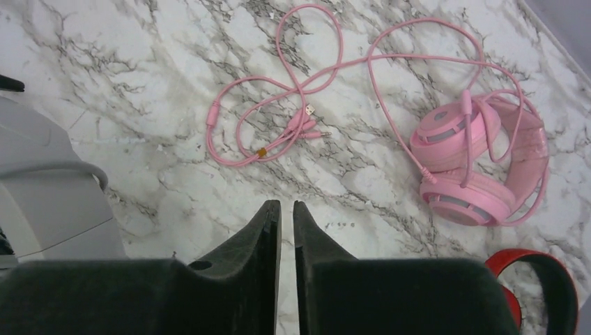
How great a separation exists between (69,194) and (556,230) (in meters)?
0.612

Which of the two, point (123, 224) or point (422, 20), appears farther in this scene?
point (422, 20)

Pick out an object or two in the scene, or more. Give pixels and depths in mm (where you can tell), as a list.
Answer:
- loose pink cable (302, 119)
- pink headphones (479, 192): 331 mm
- red-and-black headphones (544, 280): 32 mm

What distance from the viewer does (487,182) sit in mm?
332

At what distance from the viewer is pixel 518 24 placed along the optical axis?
0.463 meters

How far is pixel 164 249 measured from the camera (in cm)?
36.8

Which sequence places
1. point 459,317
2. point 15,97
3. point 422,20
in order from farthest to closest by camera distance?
point 422,20 > point 15,97 > point 459,317

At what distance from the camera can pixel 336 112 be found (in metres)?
0.409

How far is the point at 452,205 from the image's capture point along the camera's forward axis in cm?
35.4

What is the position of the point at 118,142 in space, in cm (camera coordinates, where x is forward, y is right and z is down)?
(36.2, -21.6, -3.3)

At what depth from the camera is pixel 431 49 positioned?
0.435 metres

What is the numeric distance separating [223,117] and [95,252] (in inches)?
10.92

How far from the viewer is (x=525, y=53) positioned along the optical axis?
0.464m

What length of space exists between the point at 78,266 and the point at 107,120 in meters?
0.392

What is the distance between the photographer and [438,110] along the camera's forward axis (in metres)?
0.385

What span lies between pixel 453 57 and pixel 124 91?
1.482 ft

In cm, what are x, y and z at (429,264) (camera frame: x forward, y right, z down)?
(3.3, 1.5, 1.0)

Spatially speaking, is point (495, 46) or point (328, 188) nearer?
point (328, 188)
